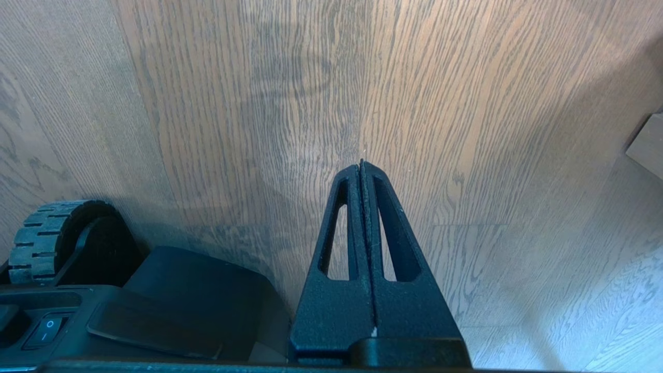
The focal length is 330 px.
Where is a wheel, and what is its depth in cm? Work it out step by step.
Position in the image: (47, 236)
Edges: (34, 212), (70, 254)
Span in the image = √((70 - 34)² + (254 - 212)²) = 55 px
Actual span ≈ 6.6 cm
Distance from the camera = focal length · actual span / span in the image = 330 · 6.6 / 55 = 39.6 cm
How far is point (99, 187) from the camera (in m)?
0.454
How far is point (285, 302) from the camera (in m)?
0.627
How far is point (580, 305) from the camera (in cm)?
67.0
